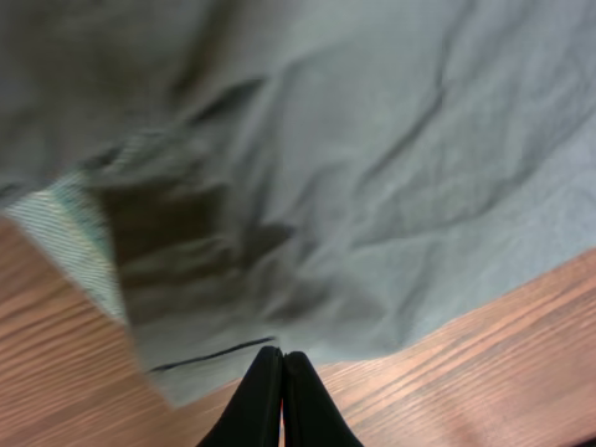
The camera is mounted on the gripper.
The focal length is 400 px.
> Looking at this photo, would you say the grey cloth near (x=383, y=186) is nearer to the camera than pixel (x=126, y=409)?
Yes
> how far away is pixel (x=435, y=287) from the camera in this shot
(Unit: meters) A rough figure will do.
0.22 m
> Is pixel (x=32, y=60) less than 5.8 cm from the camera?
No
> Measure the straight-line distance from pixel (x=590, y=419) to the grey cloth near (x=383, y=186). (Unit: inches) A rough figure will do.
12 in
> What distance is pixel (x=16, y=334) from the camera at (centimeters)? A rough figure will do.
19 cm
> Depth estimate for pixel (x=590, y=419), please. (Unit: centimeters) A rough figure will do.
34 cm
